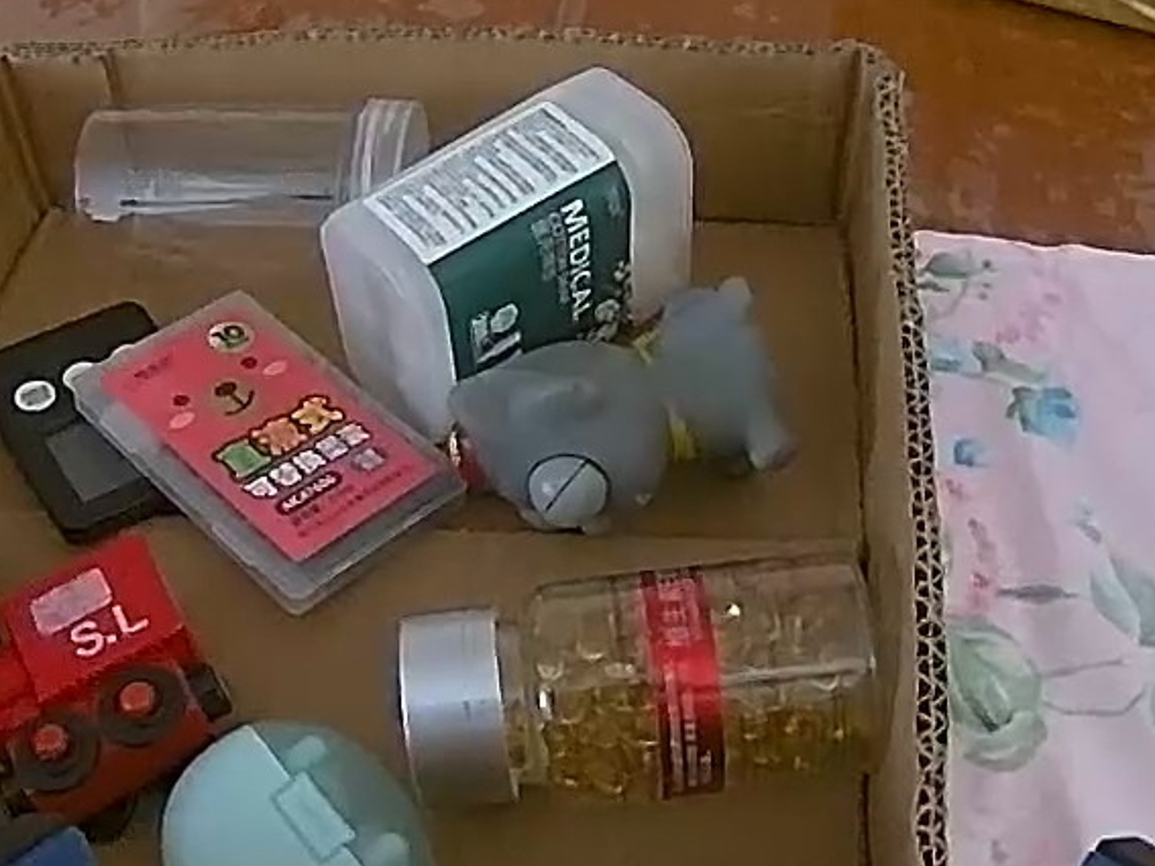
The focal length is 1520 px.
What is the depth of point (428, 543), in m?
0.352
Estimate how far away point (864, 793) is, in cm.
31.5
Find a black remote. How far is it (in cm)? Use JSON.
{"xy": [60, 418], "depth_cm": 36.2}
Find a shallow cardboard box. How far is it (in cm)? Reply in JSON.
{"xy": [897, 314], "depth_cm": 32.1}
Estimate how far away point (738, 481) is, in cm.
36.5
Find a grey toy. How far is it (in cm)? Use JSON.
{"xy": [620, 418], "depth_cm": 32.4}
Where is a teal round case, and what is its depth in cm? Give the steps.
Position in the image: (292, 822)
Edge pixels: (164, 812), (424, 830)
Size in pixels = √((424 − 164)² + (830 − 812)²) = 261 px
Real size ≈ 5.3 cm
Distance from the camera = focal length × real size ÷ size in pixels = 1520 × 5.3 ÷ 261 = 30.9 cm
